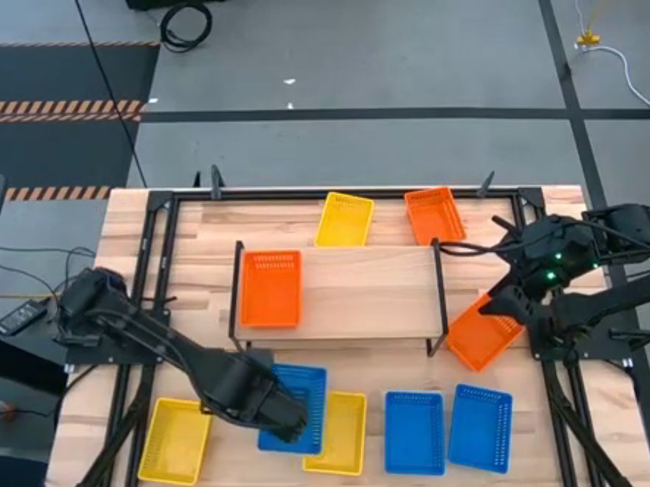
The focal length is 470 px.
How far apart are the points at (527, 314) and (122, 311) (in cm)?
56.1
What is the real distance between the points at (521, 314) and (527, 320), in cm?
1.3
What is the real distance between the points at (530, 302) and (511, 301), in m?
0.041
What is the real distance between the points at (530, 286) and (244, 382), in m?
0.448
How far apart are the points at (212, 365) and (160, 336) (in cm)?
7.9
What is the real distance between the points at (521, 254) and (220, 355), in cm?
46.1
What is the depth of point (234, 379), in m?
0.604
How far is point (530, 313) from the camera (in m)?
0.681
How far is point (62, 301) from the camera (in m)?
0.653
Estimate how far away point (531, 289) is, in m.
0.722
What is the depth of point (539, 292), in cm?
72.2
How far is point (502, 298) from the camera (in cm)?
68.1
